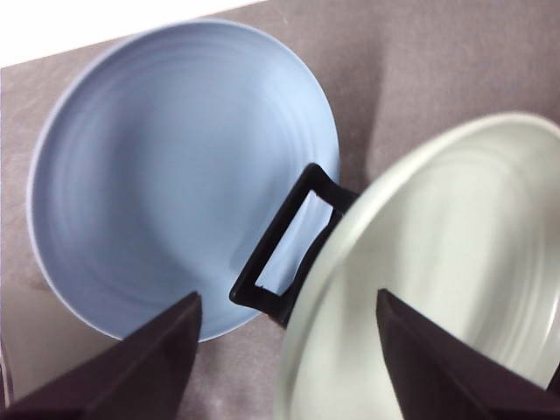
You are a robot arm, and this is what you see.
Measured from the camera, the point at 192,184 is 25.3 centimeters away.
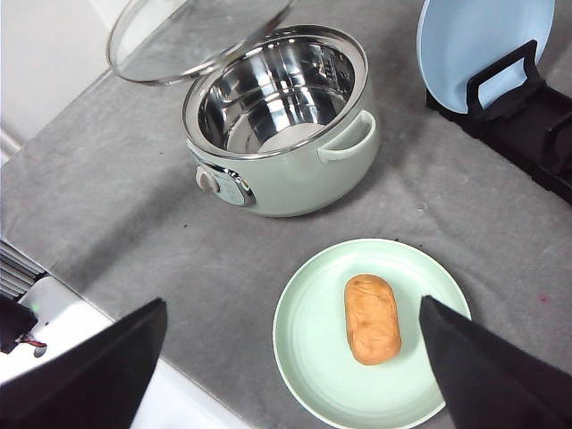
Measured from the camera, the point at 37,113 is 143.1 centimeters away.
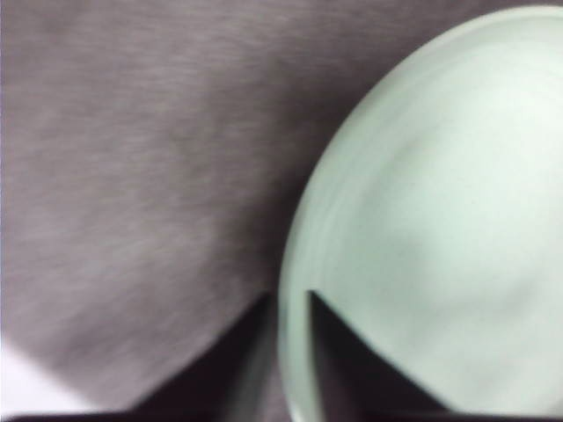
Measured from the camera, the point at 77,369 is 13.1 centimeters away.
